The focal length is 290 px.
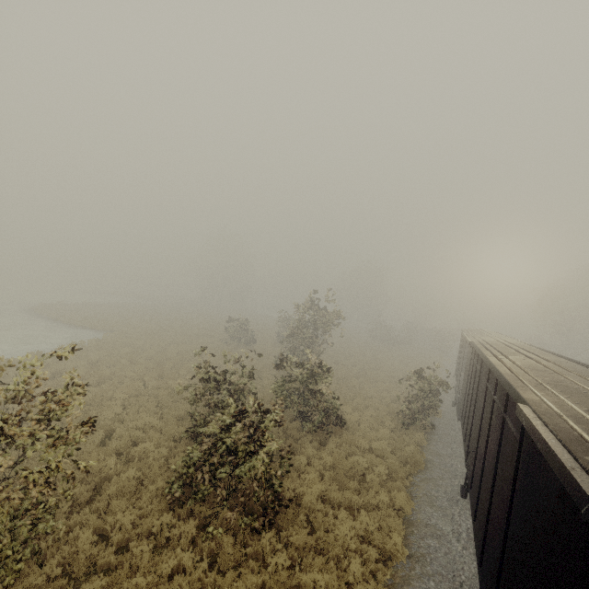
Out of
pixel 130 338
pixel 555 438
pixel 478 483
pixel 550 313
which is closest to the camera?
pixel 555 438

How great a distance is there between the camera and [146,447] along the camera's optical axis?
33.3ft

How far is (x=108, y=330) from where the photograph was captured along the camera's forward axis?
28594mm

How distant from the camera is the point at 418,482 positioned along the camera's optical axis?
1058cm

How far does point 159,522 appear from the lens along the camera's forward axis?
7098 mm

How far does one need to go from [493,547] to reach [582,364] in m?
5.70

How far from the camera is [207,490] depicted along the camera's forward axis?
8188 mm

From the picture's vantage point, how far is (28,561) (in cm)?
599

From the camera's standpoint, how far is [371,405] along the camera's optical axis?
703 inches

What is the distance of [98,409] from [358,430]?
11823mm

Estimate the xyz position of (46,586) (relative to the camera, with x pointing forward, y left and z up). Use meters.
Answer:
(5.50, 4.63, -5.46)

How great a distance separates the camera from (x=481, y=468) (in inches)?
256

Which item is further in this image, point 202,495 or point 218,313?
point 218,313

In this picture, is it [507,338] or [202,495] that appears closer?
[202,495]

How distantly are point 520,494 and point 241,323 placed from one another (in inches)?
1016

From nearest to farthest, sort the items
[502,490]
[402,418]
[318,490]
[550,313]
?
[502,490] < [318,490] < [402,418] < [550,313]

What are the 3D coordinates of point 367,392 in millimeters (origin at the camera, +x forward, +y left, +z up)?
(20531, -5101, -6833)

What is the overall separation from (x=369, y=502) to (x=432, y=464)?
154 inches
